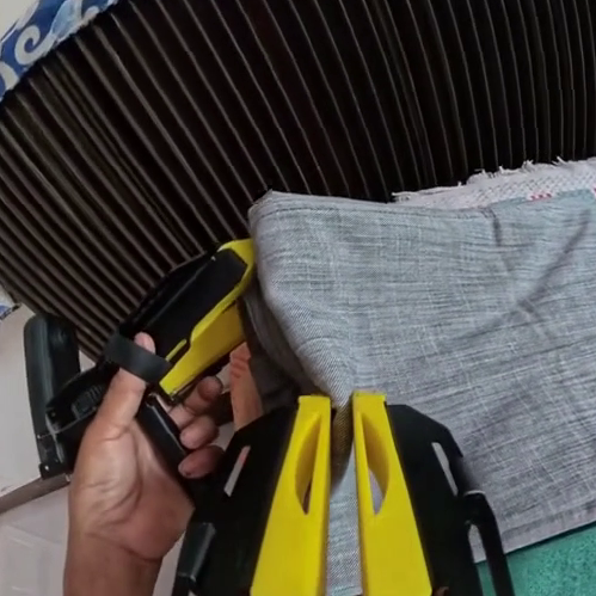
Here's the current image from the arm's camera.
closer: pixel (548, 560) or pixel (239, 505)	pixel (239, 505)
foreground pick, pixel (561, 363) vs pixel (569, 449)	pixel (569, 449)
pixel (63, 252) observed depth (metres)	0.552
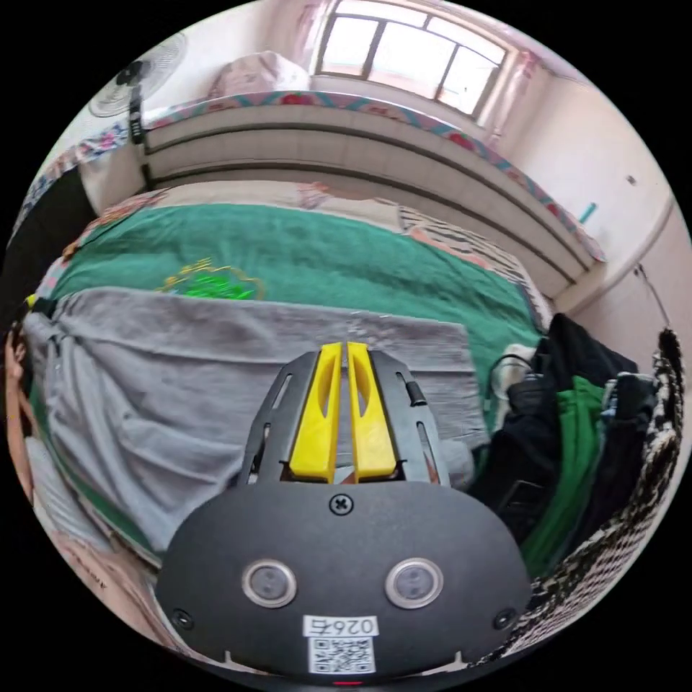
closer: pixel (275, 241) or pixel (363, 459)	pixel (363, 459)
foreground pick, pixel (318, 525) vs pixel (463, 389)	pixel (318, 525)
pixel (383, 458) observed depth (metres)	0.062
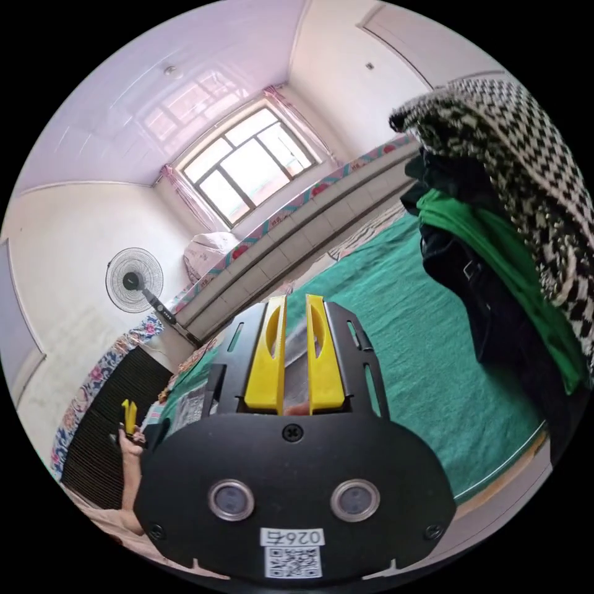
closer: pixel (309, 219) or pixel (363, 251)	pixel (363, 251)
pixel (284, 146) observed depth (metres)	2.661
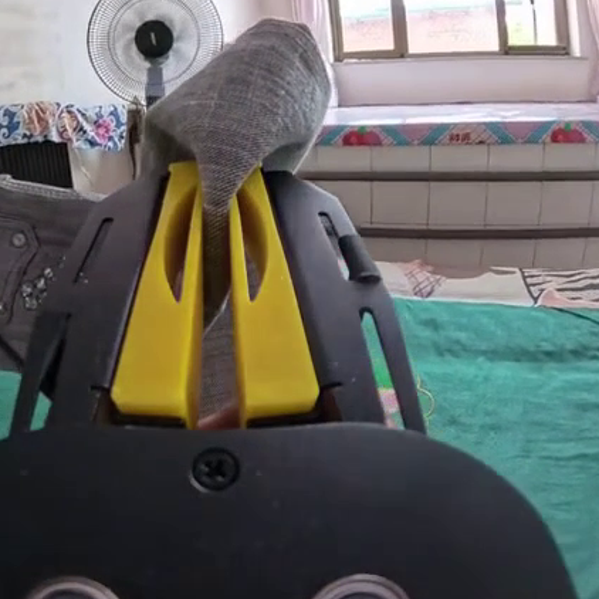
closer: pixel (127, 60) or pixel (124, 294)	pixel (124, 294)
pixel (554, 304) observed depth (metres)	0.871
